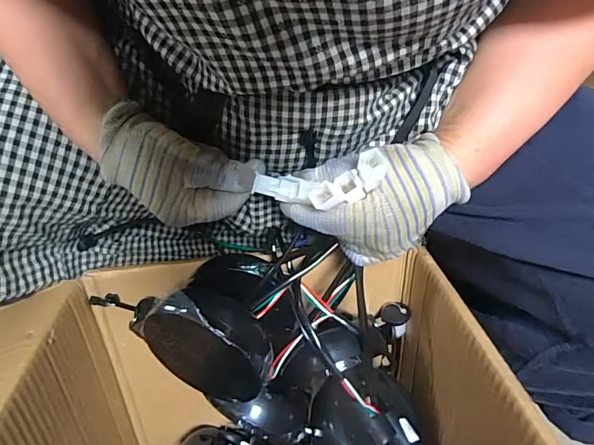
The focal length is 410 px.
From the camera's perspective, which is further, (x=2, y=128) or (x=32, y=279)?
(x=32, y=279)

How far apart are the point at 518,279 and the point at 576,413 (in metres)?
0.152

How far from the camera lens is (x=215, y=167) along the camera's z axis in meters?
0.302

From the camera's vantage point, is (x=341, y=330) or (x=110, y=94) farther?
(x=341, y=330)

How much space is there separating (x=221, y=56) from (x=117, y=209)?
20.3 cm

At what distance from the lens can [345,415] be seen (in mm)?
409

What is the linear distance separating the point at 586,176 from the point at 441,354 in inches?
7.89

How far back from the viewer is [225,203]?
0.315 meters

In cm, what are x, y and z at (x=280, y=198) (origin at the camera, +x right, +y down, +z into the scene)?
(-1.4, -2.0, 32.3)

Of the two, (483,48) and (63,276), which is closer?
(483,48)

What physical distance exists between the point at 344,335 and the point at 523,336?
15.5 cm

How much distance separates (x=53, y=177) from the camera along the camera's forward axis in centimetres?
31.0

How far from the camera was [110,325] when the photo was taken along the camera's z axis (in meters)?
0.447

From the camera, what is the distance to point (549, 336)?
13.74 inches

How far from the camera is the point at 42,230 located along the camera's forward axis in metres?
0.347

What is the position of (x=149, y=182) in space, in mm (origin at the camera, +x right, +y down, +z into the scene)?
(-107, -30, 288)

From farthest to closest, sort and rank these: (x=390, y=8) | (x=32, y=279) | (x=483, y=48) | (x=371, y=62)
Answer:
1. (x=32, y=279)
2. (x=483, y=48)
3. (x=371, y=62)
4. (x=390, y=8)

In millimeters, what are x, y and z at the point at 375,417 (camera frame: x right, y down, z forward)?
(74, 185, 416)

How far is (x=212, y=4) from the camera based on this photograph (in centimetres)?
20.4

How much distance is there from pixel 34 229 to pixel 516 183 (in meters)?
0.389

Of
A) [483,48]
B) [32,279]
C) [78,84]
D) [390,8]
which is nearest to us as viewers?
[390,8]

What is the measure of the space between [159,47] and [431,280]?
32.0 centimetres

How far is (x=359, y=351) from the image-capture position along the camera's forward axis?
1.302ft
